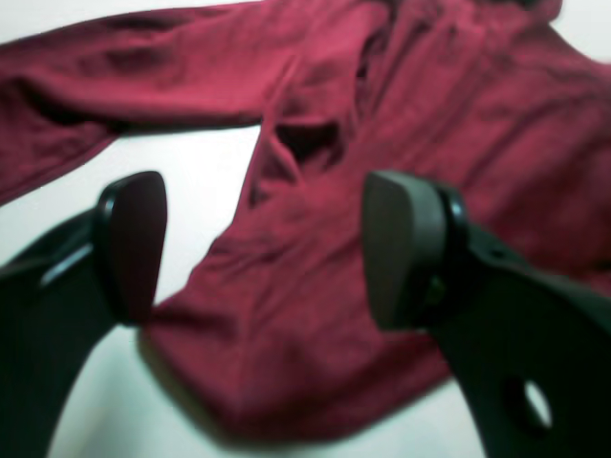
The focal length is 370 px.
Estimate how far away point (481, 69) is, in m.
0.19
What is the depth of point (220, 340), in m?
0.18
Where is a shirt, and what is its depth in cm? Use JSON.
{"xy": [417, 78], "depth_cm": 19.4}
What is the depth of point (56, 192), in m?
0.21
